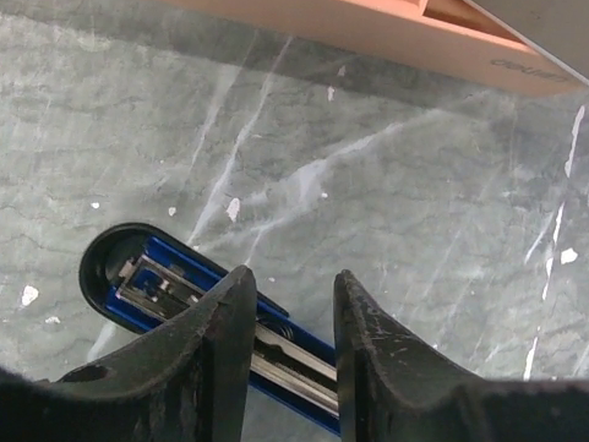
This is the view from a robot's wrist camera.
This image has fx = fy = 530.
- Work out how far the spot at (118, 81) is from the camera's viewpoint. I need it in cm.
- roughly 16.4 centimeters
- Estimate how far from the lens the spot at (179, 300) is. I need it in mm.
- roughly 168 millimeters
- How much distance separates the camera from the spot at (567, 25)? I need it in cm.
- roughly 14.4 centimeters
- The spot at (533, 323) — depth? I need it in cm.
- roughly 21.7 centimeters
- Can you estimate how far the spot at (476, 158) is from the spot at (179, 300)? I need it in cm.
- roughly 12.3 centimeters
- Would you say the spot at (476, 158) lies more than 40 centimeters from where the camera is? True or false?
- false
